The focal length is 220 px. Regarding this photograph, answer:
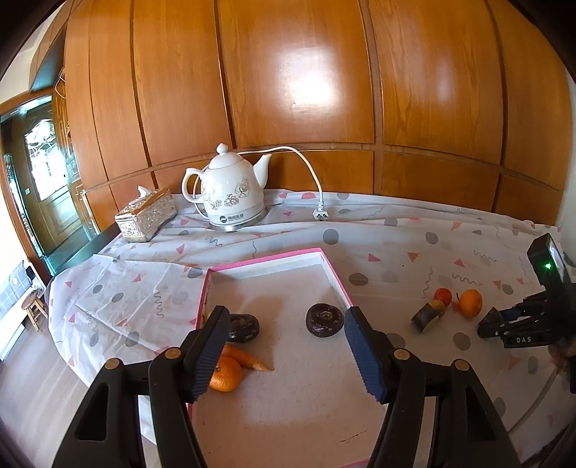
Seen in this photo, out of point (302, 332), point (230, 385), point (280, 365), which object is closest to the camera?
point (230, 385)

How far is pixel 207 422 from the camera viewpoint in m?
0.164

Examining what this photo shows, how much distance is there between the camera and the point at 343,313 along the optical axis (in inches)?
10.35

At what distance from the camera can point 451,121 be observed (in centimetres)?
35.2

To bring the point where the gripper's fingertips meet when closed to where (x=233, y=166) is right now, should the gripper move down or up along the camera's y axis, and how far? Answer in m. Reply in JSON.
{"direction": "up", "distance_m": 0.221}

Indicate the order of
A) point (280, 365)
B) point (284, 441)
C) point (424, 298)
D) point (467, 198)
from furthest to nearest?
point (467, 198) → point (424, 298) → point (280, 365) → point (284, 441)

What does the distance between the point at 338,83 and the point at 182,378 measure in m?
0.570

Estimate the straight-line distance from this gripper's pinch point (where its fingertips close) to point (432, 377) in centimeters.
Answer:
9.0

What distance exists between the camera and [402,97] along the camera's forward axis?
36.7cm

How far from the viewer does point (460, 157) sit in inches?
15.52

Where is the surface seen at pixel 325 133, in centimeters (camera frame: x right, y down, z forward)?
(9.6, -28.7, 47.9)

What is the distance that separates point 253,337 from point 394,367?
0.650 feet

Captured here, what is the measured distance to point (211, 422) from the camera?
0.539ft

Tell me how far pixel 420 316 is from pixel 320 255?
179 millimetres

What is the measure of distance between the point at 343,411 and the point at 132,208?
642 millimetres

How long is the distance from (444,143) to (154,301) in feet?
2.337

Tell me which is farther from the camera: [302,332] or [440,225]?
[440,225]

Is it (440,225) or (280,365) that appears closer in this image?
(280,365)

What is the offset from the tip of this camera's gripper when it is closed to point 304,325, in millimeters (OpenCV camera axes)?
(23, 57, 132)

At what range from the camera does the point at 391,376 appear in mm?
64

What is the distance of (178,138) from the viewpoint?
22.93 inches

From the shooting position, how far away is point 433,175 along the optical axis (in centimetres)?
45.0

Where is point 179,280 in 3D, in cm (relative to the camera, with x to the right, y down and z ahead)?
(-19.6, 5.4, 36.9)

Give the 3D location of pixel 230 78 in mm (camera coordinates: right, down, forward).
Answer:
(-149, -459, 443)

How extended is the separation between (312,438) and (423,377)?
158mm

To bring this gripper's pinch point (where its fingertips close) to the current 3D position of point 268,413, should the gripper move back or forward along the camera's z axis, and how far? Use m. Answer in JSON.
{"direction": "forward", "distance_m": 0.044}
